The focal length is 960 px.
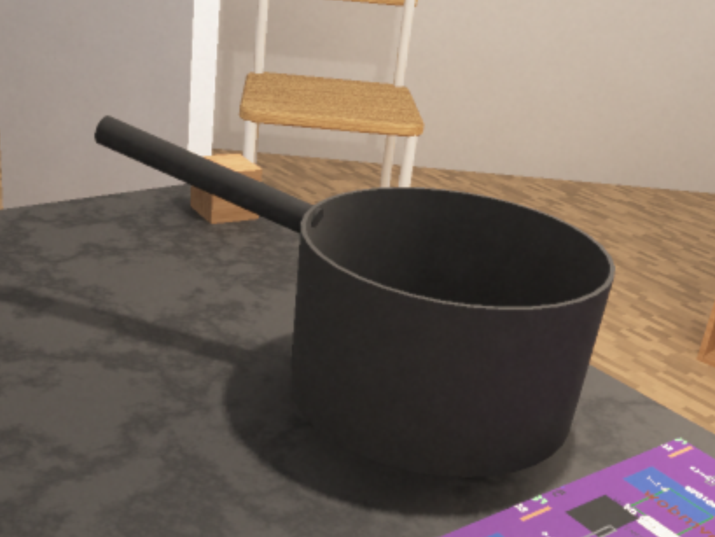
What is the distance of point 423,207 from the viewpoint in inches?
28.15

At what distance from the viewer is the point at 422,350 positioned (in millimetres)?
546

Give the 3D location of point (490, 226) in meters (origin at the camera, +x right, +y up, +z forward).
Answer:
(0.097, 0.030, 0.714)

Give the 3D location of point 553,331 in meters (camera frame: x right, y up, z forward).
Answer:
(0.111, -0.036, 0.552)

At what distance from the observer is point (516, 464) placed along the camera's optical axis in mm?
590

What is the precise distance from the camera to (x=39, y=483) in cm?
52.4

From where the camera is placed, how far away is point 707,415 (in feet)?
6.95

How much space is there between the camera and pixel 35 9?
186.5cm

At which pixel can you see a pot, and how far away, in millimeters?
(420, 350), 546 millimeters

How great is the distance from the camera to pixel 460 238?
0.72 m

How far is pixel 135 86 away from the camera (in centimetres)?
160.4
